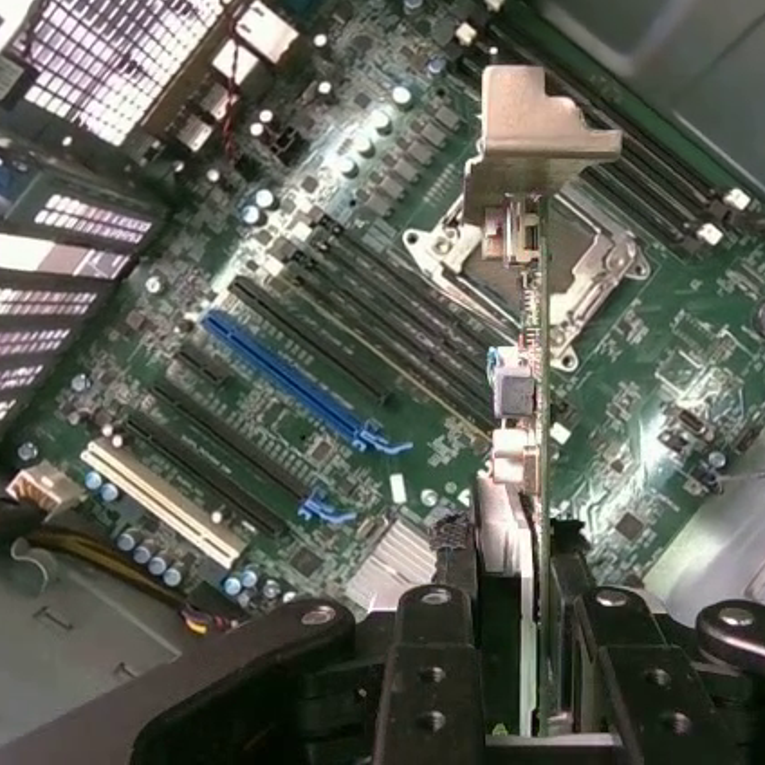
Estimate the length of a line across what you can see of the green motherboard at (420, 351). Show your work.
Real size ~ 29.1 cm
Endpoints: (187, 165), (664, 547)
Size in the image = sqrt((664 - 187)**2 + (547 - 165)**2) = 611 px
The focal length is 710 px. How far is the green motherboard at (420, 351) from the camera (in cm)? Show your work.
Depth = focal length * real size / size in the image = 710 * 29.1 / 611 = 33.8 cm
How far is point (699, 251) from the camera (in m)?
0.339
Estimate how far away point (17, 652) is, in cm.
25.6
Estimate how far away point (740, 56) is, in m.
0.258
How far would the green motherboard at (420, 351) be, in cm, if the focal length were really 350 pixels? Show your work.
Depth = focal length * real size / size in the image = 350 * 29.1 / 611 = 16.7 cm
